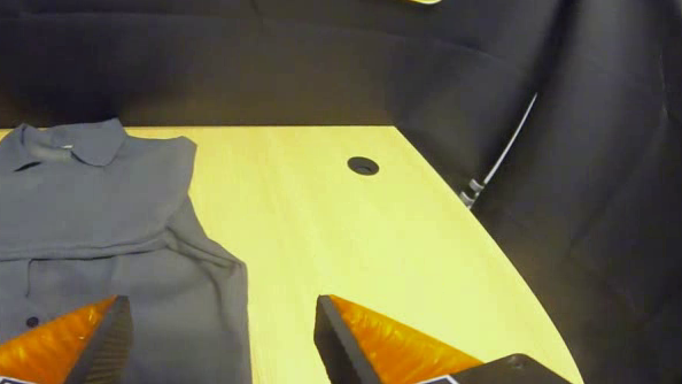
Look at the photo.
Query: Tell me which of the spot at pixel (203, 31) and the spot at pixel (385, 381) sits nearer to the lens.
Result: the spot at pixel (385, 381)
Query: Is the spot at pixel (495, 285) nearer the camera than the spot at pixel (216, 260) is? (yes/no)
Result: no
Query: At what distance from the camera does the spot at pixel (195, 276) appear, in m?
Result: 0.357 m
